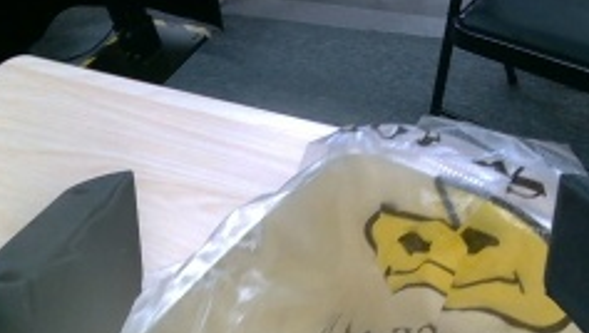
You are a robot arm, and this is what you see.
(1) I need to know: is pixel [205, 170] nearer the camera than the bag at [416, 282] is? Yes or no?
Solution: no
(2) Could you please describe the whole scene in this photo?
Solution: A clear plastic package with yellow, face-like artwork and dark markings fills much of the foreground, in front of a pale wood-grain tabletop. Dark gripper fingers show at the left and right edges. Behind the table there is a grey floor, with part of a black chair at the upper right.
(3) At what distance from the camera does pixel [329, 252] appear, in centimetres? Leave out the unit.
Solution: 24.6
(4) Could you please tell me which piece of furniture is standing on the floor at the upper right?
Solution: A black chair
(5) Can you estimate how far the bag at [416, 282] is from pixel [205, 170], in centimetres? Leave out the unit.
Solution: 24.6
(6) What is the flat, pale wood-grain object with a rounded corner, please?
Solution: A tabletop
